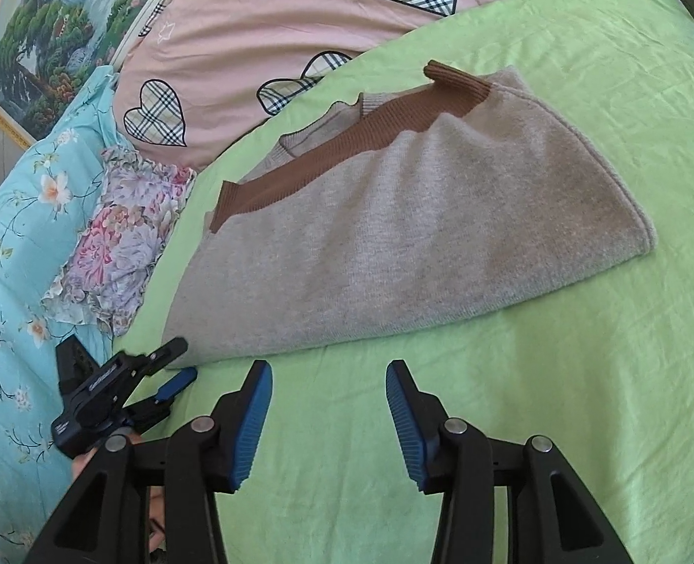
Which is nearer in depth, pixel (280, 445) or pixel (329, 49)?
Pixel (280, 445)
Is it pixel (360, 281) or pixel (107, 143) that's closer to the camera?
Pixel (360, 281)
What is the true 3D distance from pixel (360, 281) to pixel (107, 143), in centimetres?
76.7 centimetres
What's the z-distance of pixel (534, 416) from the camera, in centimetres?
11.3 centimetres
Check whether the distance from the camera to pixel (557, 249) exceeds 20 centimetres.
No
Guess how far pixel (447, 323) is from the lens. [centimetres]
16.9 centimetres
